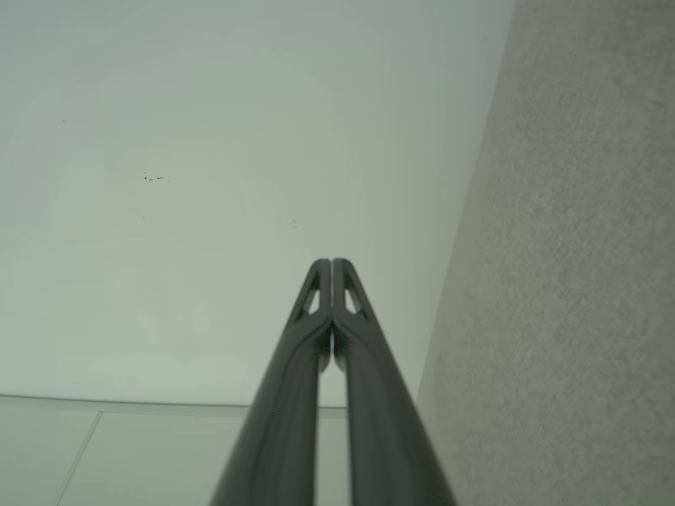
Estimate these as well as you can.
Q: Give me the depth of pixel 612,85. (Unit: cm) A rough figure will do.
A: 17
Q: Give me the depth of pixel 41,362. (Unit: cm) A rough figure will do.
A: 90
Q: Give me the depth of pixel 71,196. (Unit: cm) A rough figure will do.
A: 62
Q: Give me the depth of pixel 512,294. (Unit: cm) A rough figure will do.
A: 27
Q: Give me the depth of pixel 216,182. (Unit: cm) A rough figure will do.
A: 60
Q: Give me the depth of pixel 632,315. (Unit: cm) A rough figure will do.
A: 16
